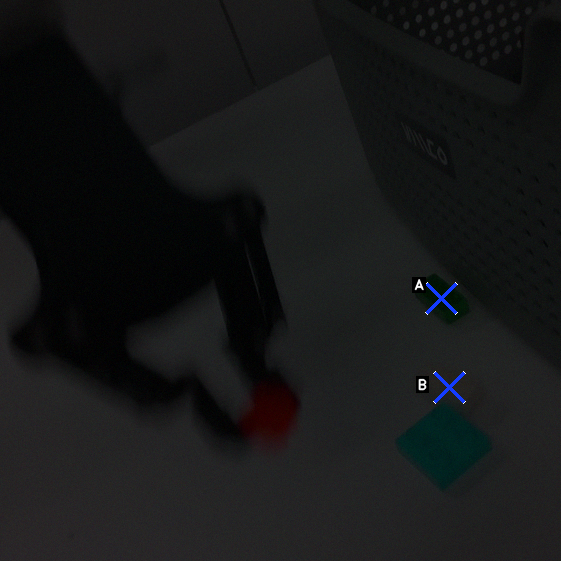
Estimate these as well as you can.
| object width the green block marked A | 0.018 m. |
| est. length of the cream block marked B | 0.036 m. |
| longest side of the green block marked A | 0.033 m. |
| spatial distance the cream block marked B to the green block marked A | 0.057 m. |
